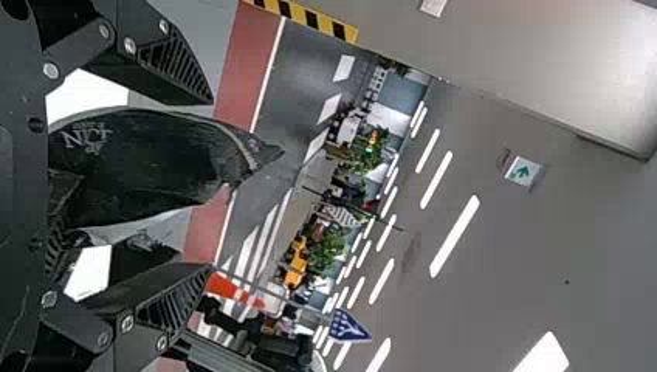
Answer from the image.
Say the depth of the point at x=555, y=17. 1.83 m
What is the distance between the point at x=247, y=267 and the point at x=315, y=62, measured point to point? 3.75 m
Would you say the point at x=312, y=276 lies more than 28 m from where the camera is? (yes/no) no
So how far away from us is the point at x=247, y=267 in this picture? 6.11 m
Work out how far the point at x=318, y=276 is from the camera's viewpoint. 11.42 m
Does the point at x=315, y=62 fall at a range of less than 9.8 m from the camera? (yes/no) yes
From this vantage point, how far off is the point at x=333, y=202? 11.07 m
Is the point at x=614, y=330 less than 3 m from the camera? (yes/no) yes
